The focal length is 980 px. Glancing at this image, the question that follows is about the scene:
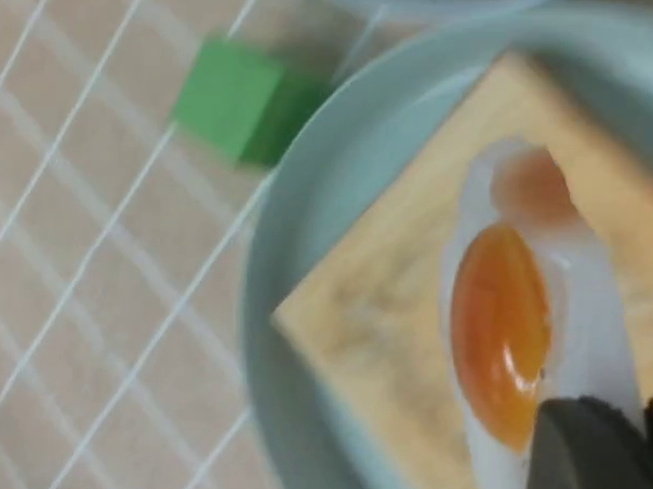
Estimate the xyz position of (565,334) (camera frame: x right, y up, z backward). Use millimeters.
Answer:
(29, -11, -122)

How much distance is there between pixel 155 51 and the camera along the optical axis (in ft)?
1.24

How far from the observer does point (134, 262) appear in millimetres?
378

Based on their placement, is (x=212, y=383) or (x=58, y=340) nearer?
(x=212, y=383)

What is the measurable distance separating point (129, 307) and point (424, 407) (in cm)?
14.1

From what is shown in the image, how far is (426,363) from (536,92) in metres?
0.08

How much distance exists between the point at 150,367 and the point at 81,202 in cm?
7.7

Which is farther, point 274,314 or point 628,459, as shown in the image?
point 274,314

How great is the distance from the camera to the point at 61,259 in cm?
39.9

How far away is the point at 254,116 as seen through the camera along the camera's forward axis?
0.31m

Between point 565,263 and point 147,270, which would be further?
point 147,270

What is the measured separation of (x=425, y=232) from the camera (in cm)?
29.1

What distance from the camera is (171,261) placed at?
14.45 inches

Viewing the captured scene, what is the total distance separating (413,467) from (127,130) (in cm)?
17.9

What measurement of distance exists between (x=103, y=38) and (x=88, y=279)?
9.9 cm

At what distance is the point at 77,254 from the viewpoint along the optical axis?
0.40 m

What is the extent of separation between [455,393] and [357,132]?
0.09 m

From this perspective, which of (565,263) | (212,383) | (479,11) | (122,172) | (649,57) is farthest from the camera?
(122,172)

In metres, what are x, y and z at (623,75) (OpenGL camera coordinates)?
(0.080, 0.046, -0.276)

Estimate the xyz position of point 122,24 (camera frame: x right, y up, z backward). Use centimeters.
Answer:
(-8.2, 8.9, -38.8)

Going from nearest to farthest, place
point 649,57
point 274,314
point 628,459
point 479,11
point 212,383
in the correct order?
1. point 628,459
2. point 649,57
3. point 479,11
4. point 274,314
5. point 212,383

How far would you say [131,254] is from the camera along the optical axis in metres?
0.38

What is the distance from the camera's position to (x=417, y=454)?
28.7cm
